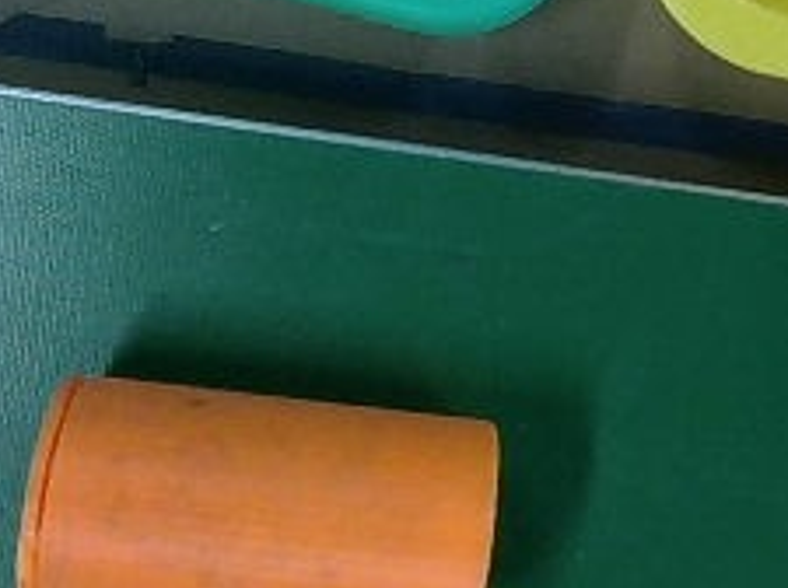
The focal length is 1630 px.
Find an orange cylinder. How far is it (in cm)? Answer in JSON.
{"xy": [194, 512], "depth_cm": 28.4}
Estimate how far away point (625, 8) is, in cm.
38.4
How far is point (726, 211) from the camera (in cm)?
31.9
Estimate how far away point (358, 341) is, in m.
0.318
